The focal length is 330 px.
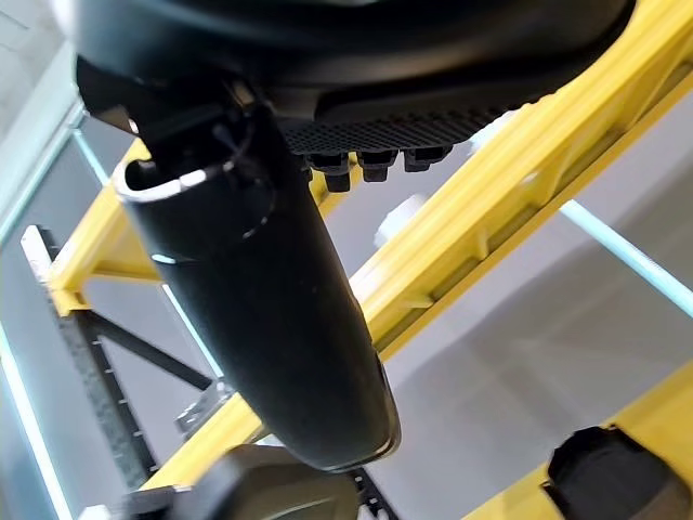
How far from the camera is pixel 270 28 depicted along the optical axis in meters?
0.042

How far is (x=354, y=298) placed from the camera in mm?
70

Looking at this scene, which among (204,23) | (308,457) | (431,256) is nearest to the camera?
(204,23)

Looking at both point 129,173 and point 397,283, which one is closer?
point 129,173

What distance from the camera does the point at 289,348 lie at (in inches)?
2.43

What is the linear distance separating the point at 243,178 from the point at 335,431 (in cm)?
5.9

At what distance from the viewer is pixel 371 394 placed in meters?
0.076

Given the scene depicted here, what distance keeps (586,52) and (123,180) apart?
72 millimetres

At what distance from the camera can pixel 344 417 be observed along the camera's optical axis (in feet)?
0.242

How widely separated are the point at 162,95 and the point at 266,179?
0.018m

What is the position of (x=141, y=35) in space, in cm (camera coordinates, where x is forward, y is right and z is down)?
(4.1, -2.6, -2.9)

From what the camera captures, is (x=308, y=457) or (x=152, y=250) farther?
(x=308, y=457)

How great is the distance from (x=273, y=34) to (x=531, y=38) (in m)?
0.035

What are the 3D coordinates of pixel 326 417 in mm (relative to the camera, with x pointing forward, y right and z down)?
(72, -5, 33)

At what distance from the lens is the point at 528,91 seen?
0.051 metres

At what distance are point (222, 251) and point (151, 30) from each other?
1.15 inches

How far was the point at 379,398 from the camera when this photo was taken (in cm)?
7.9

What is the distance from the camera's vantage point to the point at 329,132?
0.060m

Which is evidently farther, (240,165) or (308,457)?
(308,457)

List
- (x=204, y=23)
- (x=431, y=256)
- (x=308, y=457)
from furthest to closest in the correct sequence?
(x=431, y=256) → (x=308, y=457) → (x=204, y=23)

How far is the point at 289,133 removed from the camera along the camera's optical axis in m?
0.061

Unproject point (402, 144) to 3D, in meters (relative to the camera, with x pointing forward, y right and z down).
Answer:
(0.068, 0.011, -0.025)
